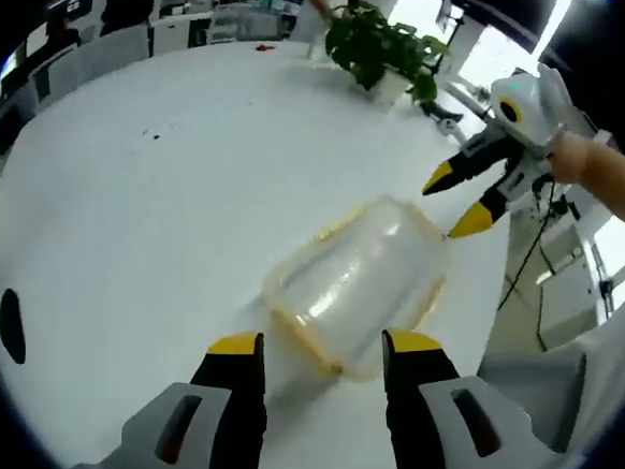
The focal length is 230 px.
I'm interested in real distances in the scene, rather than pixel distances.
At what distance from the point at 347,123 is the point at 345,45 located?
26.5cm

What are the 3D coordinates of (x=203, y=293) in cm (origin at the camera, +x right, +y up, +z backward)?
(-10.6, -5.7, -19.8)

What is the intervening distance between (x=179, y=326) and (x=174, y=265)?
63mm

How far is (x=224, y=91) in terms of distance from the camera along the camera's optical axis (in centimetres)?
40.2

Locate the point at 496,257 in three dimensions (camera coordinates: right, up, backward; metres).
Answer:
(0.377, -0.050, -0.355)

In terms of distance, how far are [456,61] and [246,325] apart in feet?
18.334

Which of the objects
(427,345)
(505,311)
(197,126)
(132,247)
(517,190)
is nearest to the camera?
(427,345)

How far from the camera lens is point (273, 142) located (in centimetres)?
34.1

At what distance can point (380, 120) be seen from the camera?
50.0 cm

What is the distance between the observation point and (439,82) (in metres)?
3.362

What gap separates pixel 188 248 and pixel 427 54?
69.5 cm

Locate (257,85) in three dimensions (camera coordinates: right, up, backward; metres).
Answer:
(-0.137, 0.354, -0.449)

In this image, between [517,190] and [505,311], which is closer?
[517,190]

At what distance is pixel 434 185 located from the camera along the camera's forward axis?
234mm

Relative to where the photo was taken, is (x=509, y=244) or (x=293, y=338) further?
(x=509, y=244)

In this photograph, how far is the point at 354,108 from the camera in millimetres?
495

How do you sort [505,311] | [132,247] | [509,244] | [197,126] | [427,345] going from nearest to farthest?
[427,345] → [132,247] → [197,126] → [505,311] → [509,244]

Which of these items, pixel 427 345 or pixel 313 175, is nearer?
pixel 427 345

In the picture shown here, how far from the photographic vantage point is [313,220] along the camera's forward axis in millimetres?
279

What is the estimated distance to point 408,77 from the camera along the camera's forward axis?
466mm

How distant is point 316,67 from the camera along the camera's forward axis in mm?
632

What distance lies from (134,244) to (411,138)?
593 mm

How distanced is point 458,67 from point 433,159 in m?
5.062
